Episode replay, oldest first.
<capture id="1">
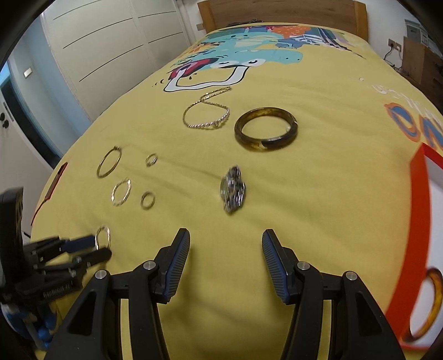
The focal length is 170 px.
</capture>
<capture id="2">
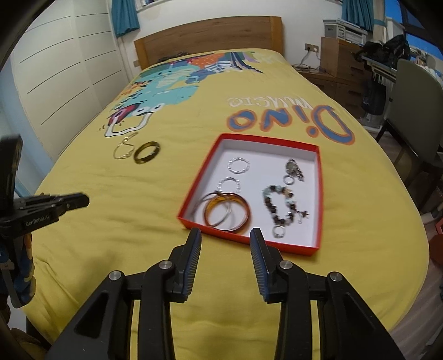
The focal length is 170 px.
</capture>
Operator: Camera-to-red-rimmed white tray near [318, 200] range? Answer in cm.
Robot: About 24.3 cm.
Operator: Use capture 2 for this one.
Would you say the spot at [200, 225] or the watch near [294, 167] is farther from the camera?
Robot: The watch near [294, 167].
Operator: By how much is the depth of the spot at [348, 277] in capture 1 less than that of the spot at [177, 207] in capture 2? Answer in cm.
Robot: 23.0 cm.
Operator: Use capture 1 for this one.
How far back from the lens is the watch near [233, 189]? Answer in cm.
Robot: About 15.6 cm.
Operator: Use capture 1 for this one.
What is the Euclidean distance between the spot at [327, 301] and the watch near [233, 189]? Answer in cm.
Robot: About 12.5 cm.
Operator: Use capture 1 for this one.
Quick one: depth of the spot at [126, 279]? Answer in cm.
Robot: About 6.6 cm.
